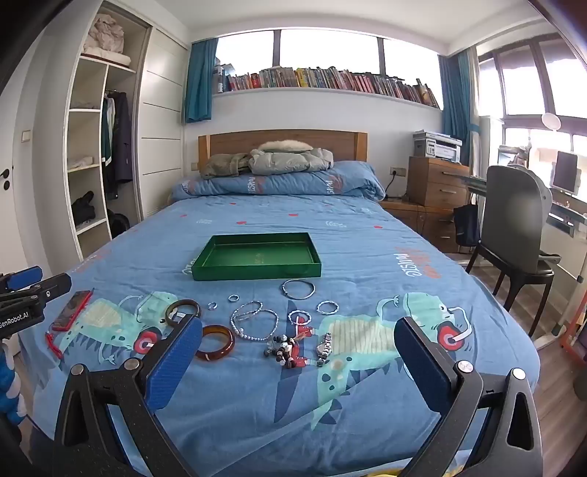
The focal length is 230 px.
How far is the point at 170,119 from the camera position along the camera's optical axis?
5.187 ft

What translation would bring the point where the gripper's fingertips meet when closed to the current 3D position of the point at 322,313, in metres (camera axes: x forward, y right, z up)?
(0.268, 0.042, -0.077)

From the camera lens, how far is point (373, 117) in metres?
1.765

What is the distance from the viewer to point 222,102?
1.738 m

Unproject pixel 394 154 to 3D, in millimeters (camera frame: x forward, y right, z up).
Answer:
(1896, 912, 918)

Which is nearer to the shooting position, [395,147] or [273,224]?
[273,224]

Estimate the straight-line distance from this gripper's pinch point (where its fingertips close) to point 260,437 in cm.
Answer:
20.1

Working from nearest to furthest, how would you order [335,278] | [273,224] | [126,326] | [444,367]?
[444,367] < [126,326] < [335,278] < [273,224]

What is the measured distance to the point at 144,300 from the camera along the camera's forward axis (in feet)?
1.328

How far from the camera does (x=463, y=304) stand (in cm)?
38.9

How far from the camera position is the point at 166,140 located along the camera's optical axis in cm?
160.4

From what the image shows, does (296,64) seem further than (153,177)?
Yes

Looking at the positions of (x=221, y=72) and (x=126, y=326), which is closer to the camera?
(x=126, y=326)

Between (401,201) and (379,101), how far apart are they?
1003mm

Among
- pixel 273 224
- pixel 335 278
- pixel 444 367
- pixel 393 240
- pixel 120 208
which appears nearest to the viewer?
pixel 444 367

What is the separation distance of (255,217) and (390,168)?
1573 millimetres

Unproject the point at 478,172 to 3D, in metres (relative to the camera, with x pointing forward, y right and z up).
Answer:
(1.541, 1.702, 0.739)

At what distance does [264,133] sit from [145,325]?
1.890 meters

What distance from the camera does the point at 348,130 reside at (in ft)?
5.994

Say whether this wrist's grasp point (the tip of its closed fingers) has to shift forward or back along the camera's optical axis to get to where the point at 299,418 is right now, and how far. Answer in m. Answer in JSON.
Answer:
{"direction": "forward", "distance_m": 0.094}

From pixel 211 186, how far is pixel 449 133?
7.416ft

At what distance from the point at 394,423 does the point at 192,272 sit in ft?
1.598

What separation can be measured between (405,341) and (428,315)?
35.9 centimetres

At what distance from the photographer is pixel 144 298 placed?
1.351 feet

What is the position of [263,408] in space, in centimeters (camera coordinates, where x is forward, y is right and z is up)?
(22.9, -4.4, -19.7)

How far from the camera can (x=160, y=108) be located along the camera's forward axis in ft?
4.535

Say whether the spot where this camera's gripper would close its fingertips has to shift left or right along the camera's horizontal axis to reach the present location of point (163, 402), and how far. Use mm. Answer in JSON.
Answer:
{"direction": "left", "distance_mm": 51}
